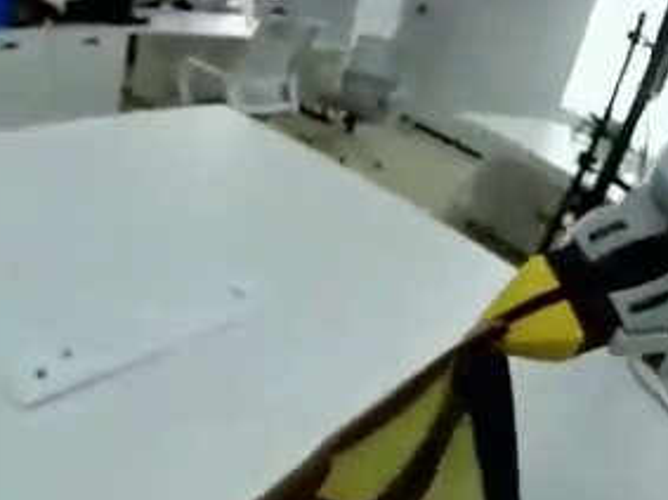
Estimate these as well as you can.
Of the two, the point at (593, 463) and the point at (190, 102), the one nearest the camera is the point at (593, 463).
The picture puts the point at (88, 74) at a depth of 2.03 metres.
Taking the point at (128, 31) as the reference, the point at (350, 119) is farther away by 1.51 metres.
Between the point at (421, 359) and the point at (525, 470), the more distant from the lens is the point at (421, 359).
